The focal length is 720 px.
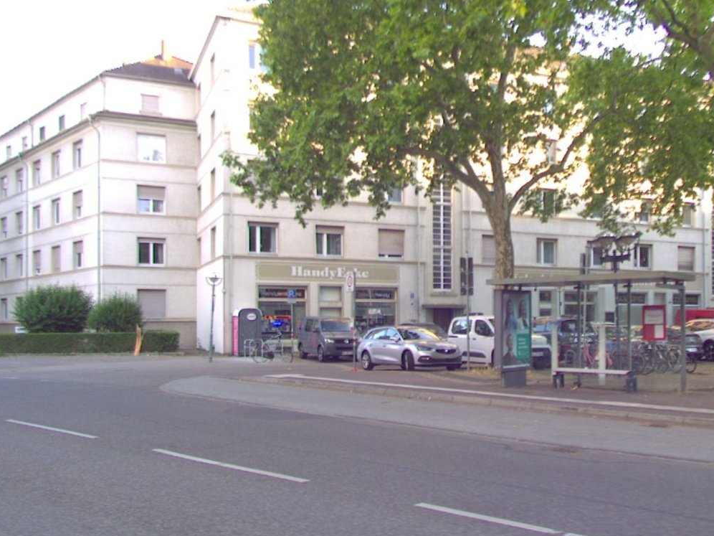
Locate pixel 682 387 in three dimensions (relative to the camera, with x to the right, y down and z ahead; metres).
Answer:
(7.58, 2.69, 15.94)

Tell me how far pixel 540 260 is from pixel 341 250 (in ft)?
42.1

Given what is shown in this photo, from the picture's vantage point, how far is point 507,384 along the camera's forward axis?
1624 cm

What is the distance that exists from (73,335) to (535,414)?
105 ft

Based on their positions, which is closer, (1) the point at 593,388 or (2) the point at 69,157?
(1) the point at 593,388

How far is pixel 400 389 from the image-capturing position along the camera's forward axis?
16.4 metres

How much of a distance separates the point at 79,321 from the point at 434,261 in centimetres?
1931

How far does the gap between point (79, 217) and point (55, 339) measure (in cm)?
1253

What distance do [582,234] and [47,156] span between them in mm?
35496

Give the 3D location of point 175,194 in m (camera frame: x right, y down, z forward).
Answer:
(-10.81, -4.20, 44.54)

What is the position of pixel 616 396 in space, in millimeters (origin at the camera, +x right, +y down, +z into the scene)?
(5313, 2548, 14111)

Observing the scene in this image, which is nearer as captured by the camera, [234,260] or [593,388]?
[593,388]

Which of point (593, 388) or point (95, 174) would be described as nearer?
point (593, 388)

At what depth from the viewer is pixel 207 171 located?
40.9 meters

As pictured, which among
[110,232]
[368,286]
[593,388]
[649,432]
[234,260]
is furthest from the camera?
[110,232]

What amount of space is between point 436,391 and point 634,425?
5.27 metres

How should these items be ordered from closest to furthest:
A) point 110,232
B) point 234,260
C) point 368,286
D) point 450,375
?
1. point 450,375
2. point 234,260
3. point 368,286
4. point 110,232

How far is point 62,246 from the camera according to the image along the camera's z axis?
47.6 m

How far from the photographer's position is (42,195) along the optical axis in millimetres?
50701

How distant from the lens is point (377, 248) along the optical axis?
1540 inches

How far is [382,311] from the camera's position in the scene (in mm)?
39182

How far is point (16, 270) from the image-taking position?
54.8 meters

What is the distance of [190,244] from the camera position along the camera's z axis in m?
44.6
